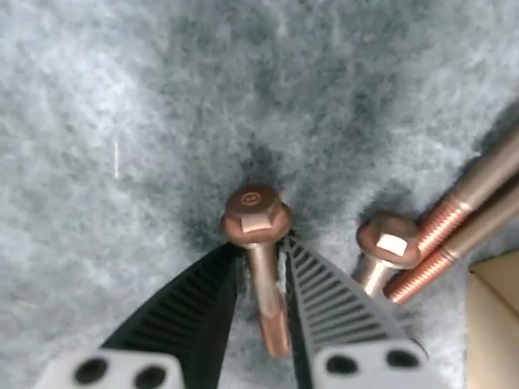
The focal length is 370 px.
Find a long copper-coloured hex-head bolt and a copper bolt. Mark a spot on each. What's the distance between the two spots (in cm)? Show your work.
Long copper-coloured hex-head bolt: at (492, 218), depth ≈ 11.9 cm
Copper bolt: at (388, 239), depth ≈ 11.2 cm
Offset across the image ≈ 3.7 cm
Depth offset = 11.9 - 11.2 = 0.7 cm
Straight-line distance = sqrt(offset across the image^2 + depth offset^2) = sqrt(3.7^2 + 0.7^2) = 3.8 cm
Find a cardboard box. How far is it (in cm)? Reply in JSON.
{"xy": [492, 293], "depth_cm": 13.0}
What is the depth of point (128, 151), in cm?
9.5
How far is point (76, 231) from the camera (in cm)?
10.3
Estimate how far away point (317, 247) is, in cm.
12.3
